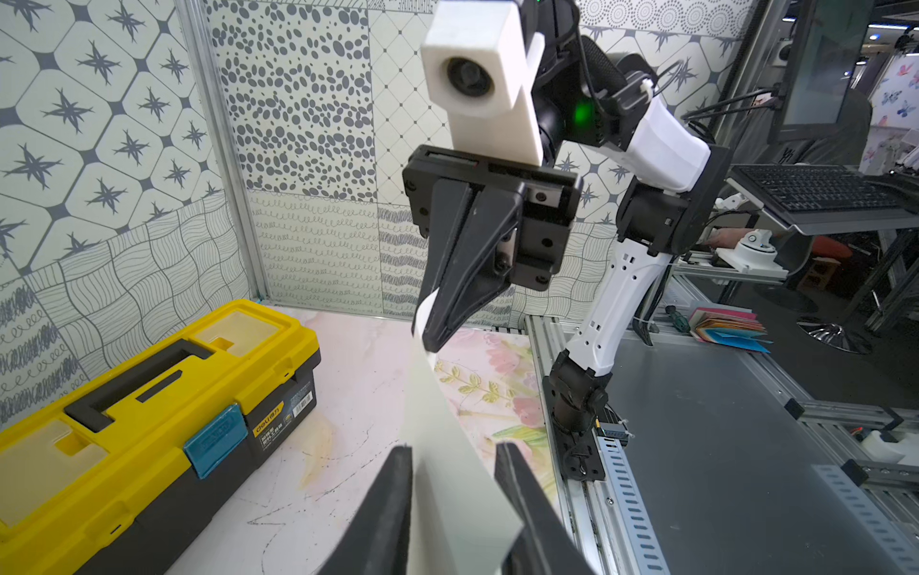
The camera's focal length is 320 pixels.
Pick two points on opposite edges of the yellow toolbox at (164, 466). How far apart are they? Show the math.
True size ≈ 21.9 cm
Edges: (110, 371), (201, 530)
Size in the image = √((201 - 110)² + (530 - 371)²) = 183 px
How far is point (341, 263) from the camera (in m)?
0.85
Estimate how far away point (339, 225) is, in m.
0.81
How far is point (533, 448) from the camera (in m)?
0.56
